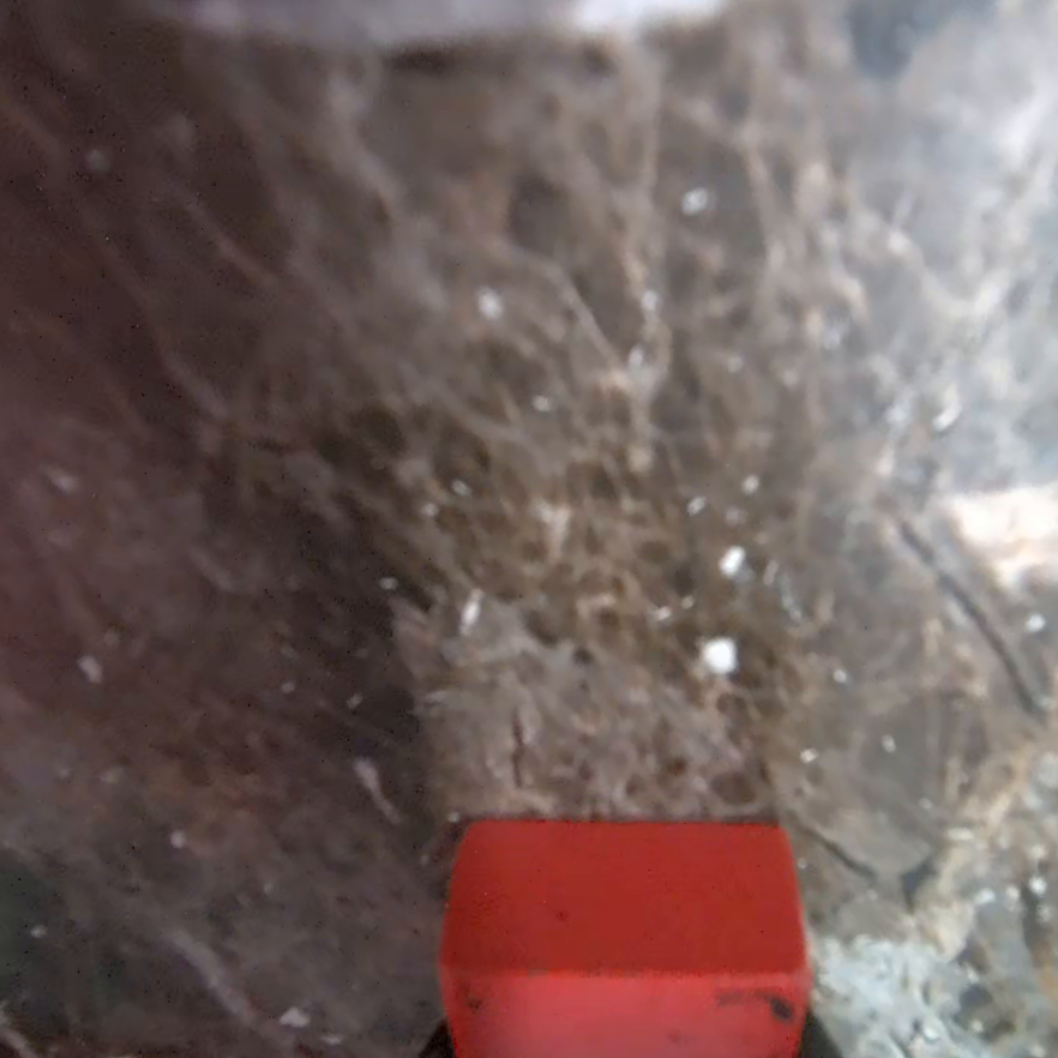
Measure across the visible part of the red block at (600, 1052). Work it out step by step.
Real size: about 2.9 cm
Opposite edges: (456, 1051), (795, 1054)
Size in the image = sqrt((795 - 456)^2 + (1054 - 1051)^2) = 339 px
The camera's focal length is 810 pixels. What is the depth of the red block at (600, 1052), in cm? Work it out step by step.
Depth = focal length * real size / size in the image = 810 * 2.9 / 339 = 6.9 cm
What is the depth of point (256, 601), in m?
0.063
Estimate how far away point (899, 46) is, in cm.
4.2
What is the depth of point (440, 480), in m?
0.057
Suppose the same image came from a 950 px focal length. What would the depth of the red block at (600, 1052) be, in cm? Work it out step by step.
Depth = focal length * real size / size in the image = 950 * 2.9 / 339 = 8.1 cm
